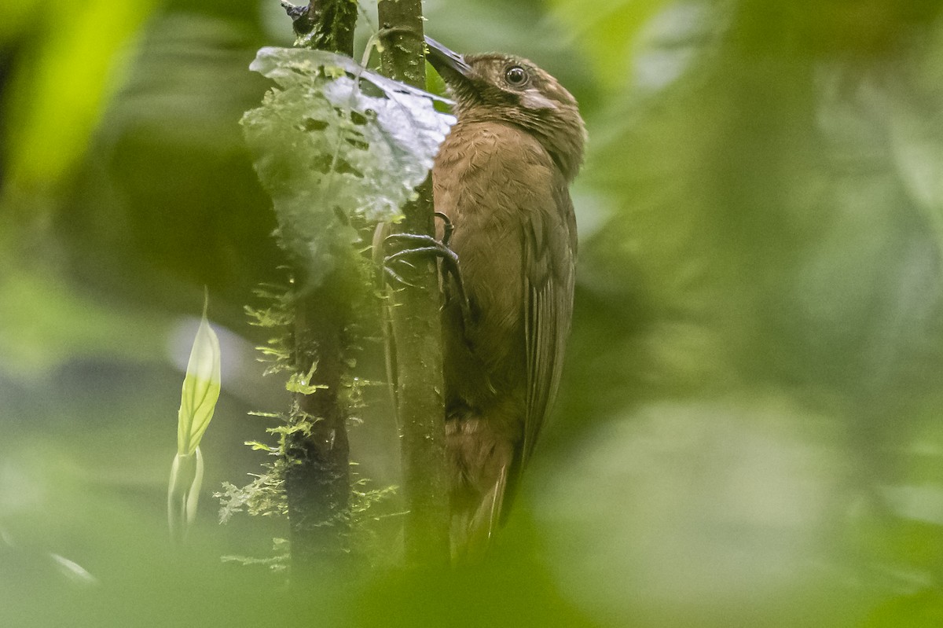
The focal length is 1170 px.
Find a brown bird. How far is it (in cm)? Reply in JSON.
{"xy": [500, 272], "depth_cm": 43.6}
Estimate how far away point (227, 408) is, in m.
0.296
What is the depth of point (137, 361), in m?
0.295
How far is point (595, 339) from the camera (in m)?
0.399
